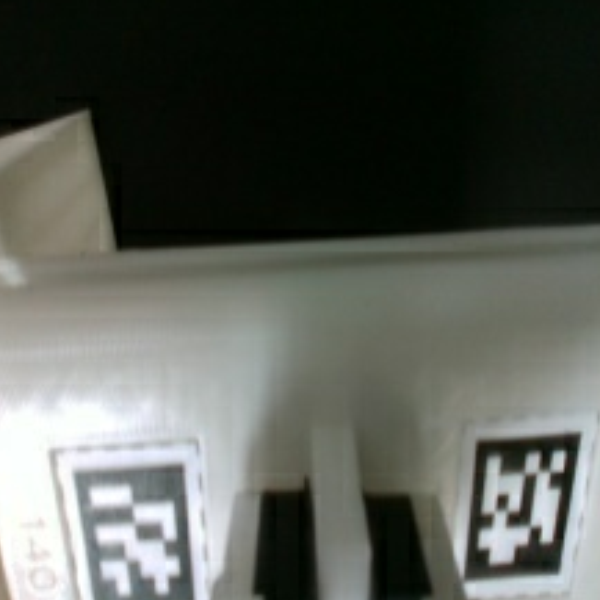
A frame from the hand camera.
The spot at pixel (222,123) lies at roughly 12.4 cm from the camera.
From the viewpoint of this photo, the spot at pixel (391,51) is 12.1 cm away.
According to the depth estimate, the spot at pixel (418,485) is 7.8 cm from the camera.
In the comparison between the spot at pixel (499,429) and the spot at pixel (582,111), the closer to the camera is the spot at pixel (499,429).
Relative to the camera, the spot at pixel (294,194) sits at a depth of 12.9 cm.
